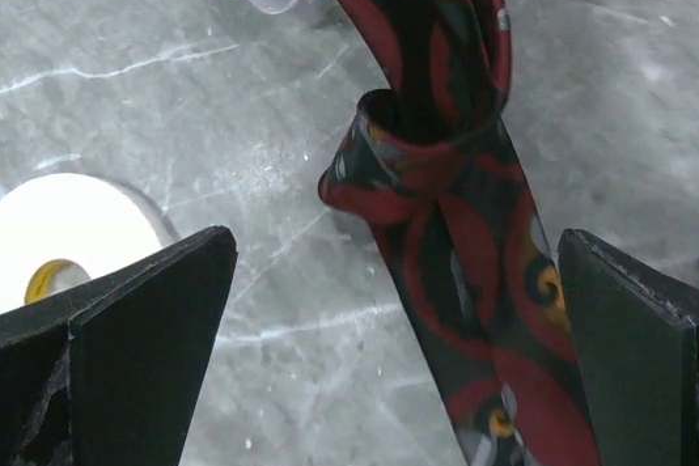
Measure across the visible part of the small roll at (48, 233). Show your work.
Real size ≈ 4.6 cm
Edge pixels: (29, 181), (62, 269)
Size in the image = √((62 - 29)² + (269 - 181)²) = 94 px
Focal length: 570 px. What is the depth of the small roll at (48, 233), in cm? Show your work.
Distance = focal length · real size / size in the image = 570 · 4.6 / 94 = 27.9 cm
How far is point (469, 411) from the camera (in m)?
0.215
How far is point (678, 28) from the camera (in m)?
0.211
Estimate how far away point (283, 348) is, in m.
0.241
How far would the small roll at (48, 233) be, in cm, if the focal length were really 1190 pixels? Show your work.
Distance = focal length · real size / size in the image = 1190 · 4.6 / 94 = 58.2 cm
